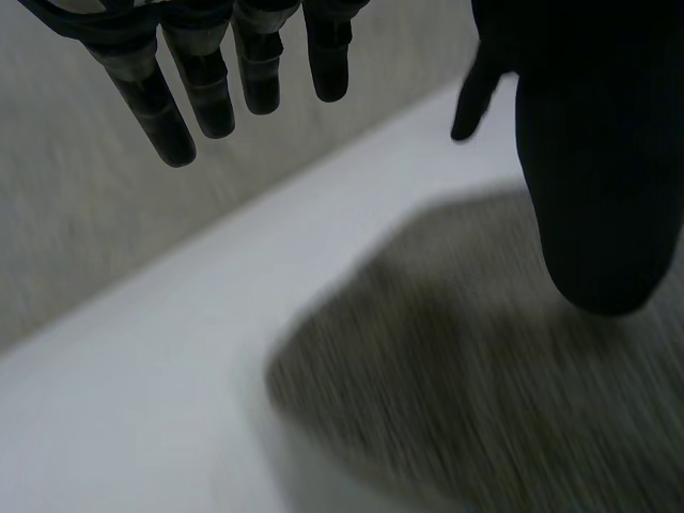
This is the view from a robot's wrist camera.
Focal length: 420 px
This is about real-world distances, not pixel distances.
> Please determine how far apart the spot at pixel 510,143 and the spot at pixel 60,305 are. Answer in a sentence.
The distance from the spot at pixel 510,143 to the spot at pixel 60,305 is 0.65 metres.
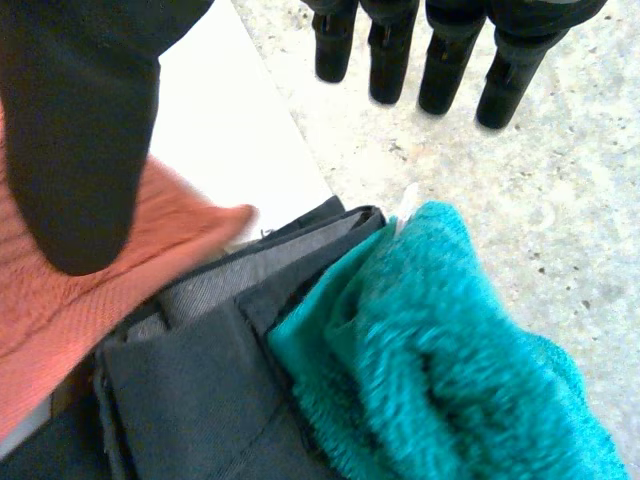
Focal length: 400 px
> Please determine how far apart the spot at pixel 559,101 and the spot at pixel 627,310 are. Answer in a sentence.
The distance from the spot at pixel 559,101 to the spot at pixel 627,310 is 0.29 metres.
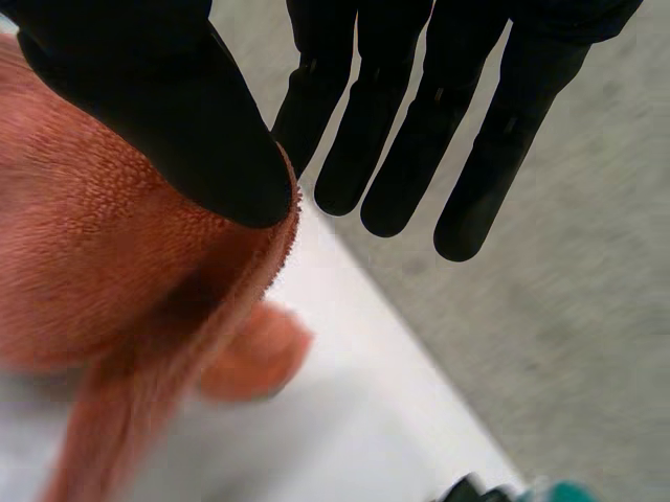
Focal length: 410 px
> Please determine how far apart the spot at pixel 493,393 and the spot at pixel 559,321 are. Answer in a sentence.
The distance from the spot at pixel 493,393 to the spot at pixel 559,321 is 0.13 metres.
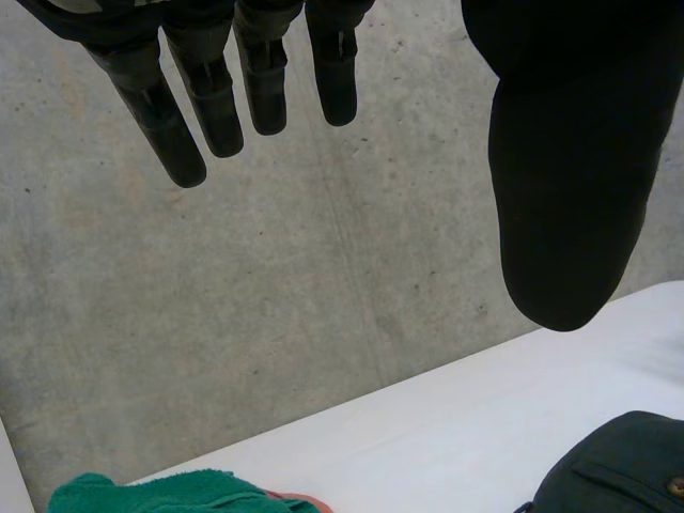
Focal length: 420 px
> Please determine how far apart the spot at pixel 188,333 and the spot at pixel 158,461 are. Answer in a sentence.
The distance from the spot at pixel 188,333 to the spot at pixel 158,461 is 0.21 metres.
